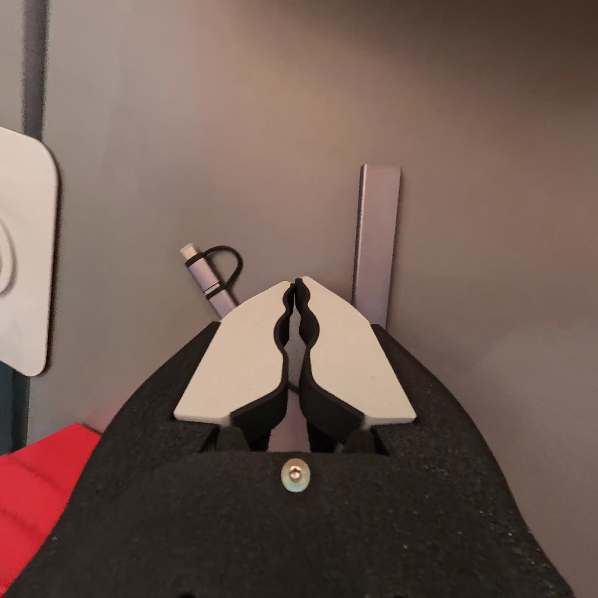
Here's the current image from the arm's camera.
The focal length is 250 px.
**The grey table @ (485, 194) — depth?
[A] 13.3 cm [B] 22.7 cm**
A

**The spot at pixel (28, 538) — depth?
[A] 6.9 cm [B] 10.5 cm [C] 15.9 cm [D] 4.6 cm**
C

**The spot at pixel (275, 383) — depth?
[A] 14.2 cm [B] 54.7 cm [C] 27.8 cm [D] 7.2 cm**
D

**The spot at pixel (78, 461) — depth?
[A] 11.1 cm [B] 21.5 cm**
B

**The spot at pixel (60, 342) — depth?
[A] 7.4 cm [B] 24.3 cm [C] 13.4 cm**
B

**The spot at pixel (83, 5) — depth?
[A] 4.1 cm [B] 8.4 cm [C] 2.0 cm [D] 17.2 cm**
D

